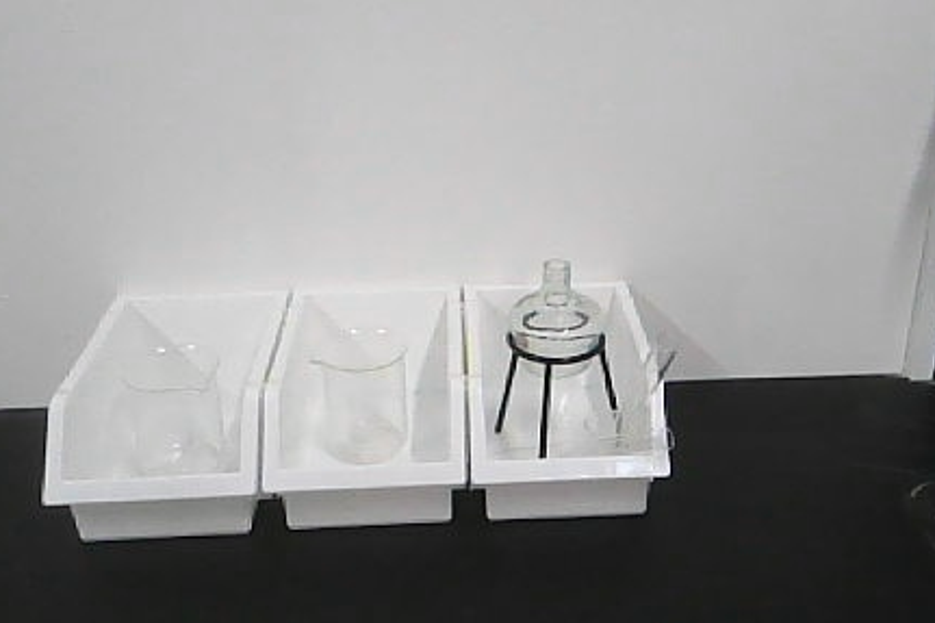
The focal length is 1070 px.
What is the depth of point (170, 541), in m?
0.842
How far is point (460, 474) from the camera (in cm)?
81.9
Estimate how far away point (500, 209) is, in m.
0.980
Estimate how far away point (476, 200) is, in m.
0.973
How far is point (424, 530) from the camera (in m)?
0.848
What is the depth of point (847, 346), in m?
1.061
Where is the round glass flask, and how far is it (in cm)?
(545, 322), 88.8 cm
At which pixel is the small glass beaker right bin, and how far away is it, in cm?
(643, 398), 83.8 cm
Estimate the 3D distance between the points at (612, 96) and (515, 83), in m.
0.087
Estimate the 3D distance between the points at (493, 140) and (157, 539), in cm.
43.6
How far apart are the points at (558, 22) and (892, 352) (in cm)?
47.4
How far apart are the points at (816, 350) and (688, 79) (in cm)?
30.6
